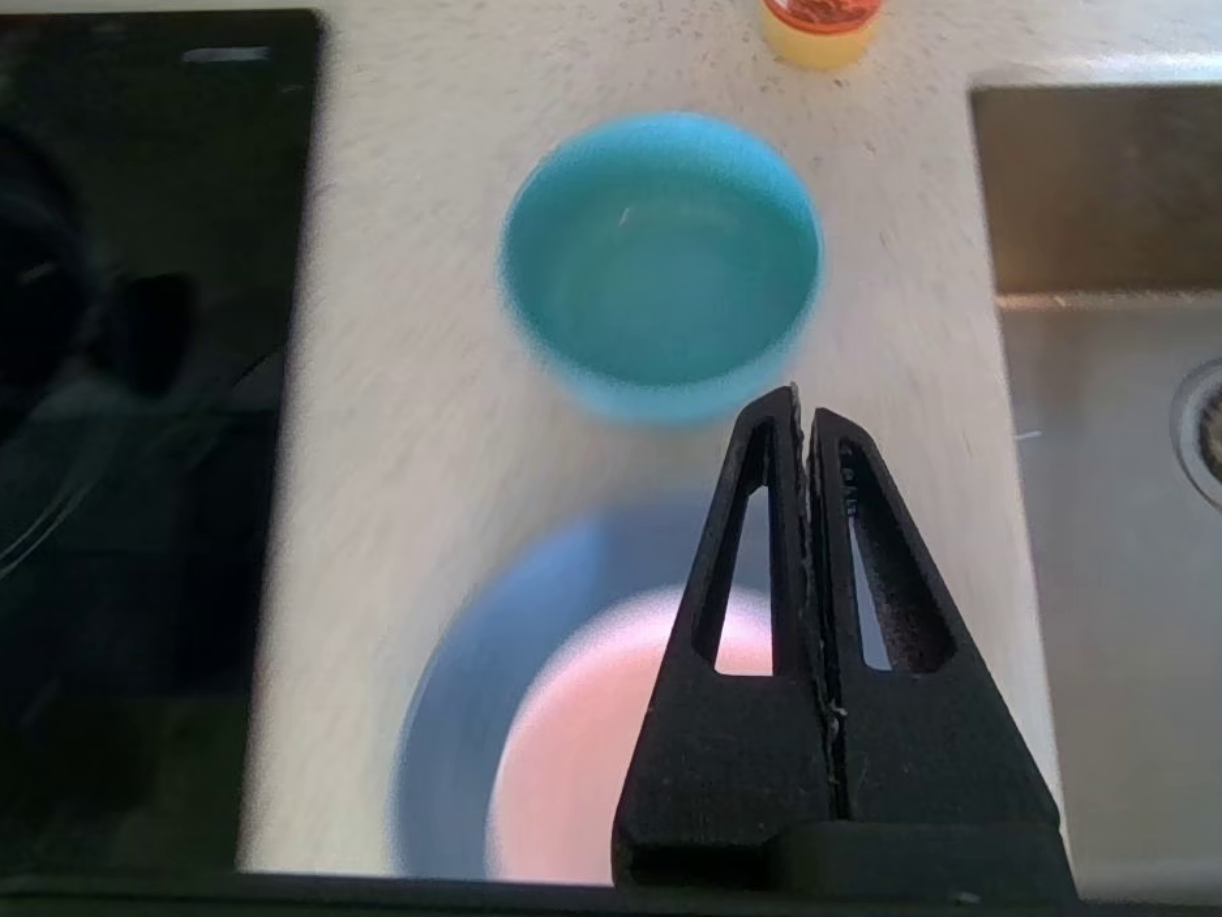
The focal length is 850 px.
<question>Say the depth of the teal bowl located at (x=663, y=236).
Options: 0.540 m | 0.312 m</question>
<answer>0.312 m</answer>
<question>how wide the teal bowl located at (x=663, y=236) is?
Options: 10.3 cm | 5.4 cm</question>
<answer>10.3 cm</answer>
